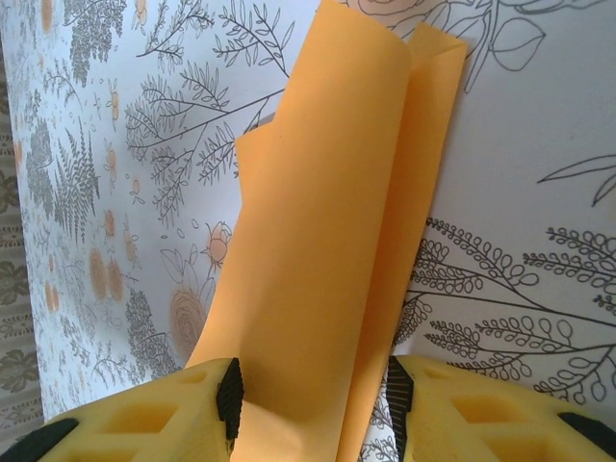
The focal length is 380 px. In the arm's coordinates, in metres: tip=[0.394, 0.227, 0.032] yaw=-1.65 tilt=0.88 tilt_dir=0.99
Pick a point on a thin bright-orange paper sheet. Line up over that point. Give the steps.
Thin bright-orange paper sheet: pixel (339, 175)
Spot straight below the gripper: (315, 373)
Offset right in the image ~ 0.008 m
Offset up in the image ~ 0.048 m
Image right, in the arm's axes = (cos(yaw), sin(yaw)) = (cos(-1.65), sin(-1.65)) = (-0.079, -0.997)
Image up, in the arm's axes = (-sin(yaw), cos(yaw)) = (0.997, -0.079)
Move = offset right * image right + offset up * image up = 0.008 * (-0.079, -0.997) + 0.048 * (0.997, -0.079) = (0.047, -0.012) m
Target = tip + move = (0.394, 0.227) + (0.047, -0.012) = (0.441, 0.215) m
Length of the move = sqrt(0.047**2 + (-0.012)**2) = 0.049 m
Lined up to begin with (within 0.02 m)? 0.049 >= 0.02, so no
